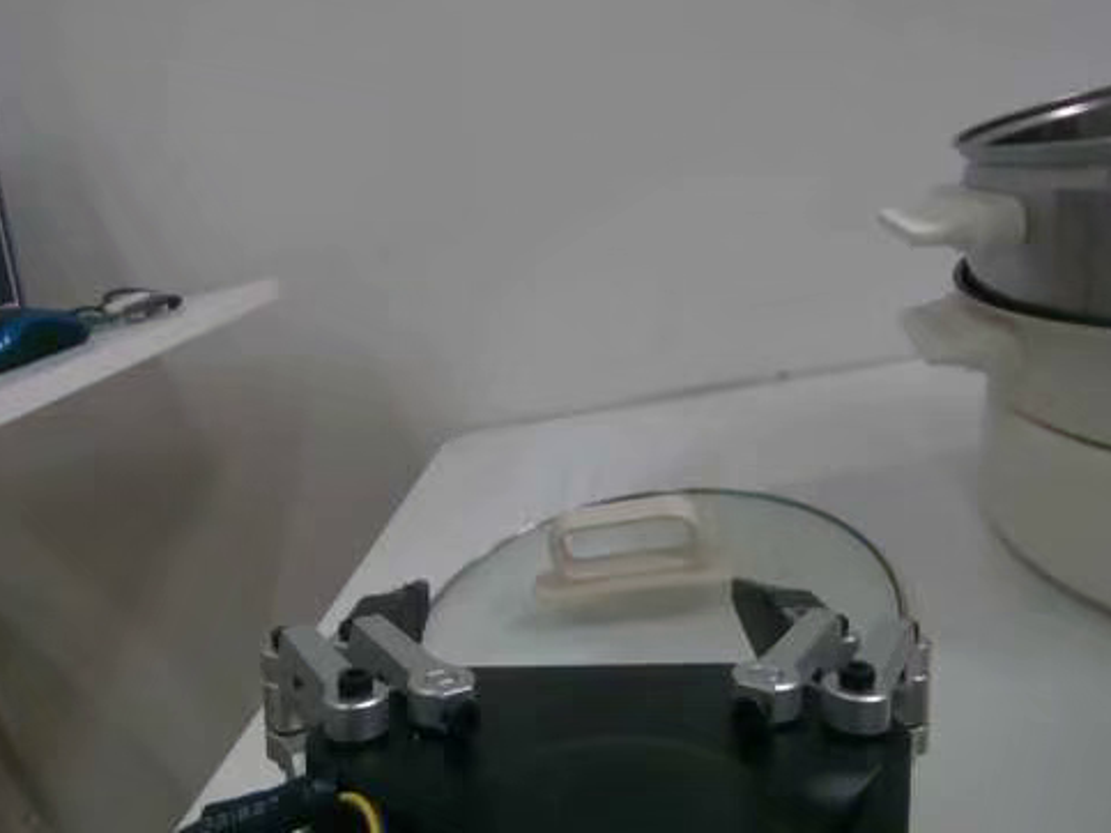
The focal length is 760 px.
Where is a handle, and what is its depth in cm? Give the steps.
Pixel: (974, 219)
Endpoints: (879, 219), (1024, 219)
Size in the image = 1024 - 879 = 145 px
True size ≈ 6.8 cm
Distance from the camera = focal length × true size / size in the image = 760 × 6.8 / 145 = 35.6 cm
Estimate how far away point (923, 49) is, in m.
0.622
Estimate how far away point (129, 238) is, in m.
0.799
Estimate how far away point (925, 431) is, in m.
0.569
